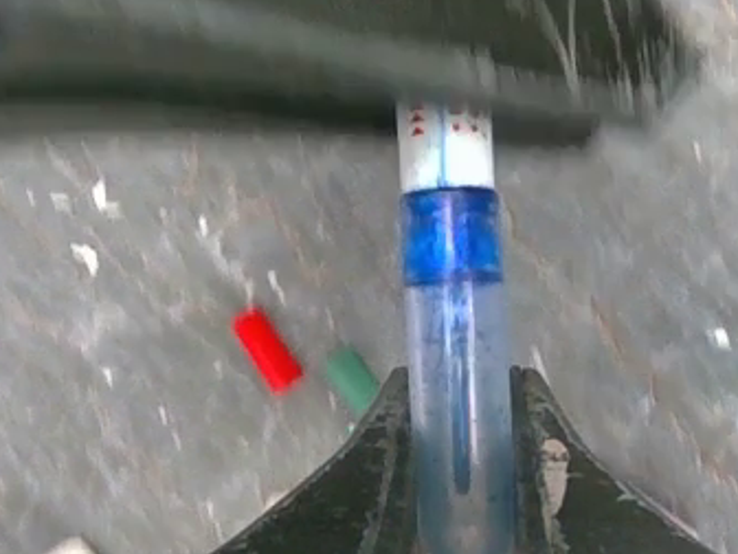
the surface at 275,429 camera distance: 35.3 centimetres
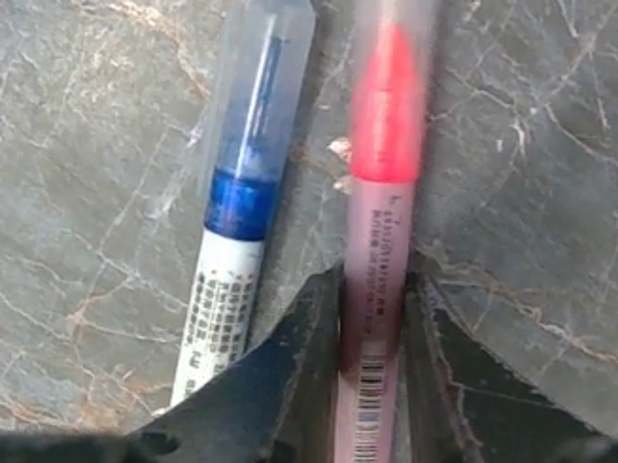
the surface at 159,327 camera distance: 16.4 centimetres
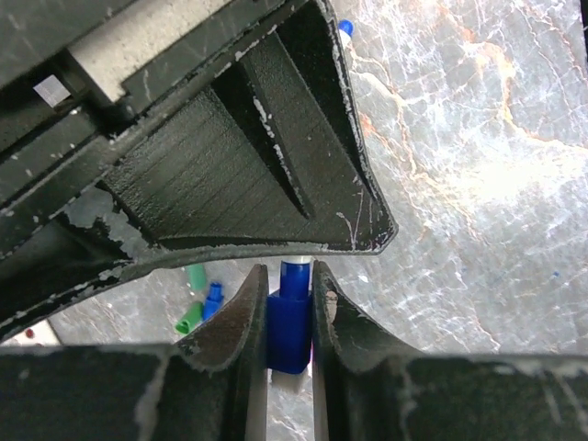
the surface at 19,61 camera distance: 4.4 centimetres
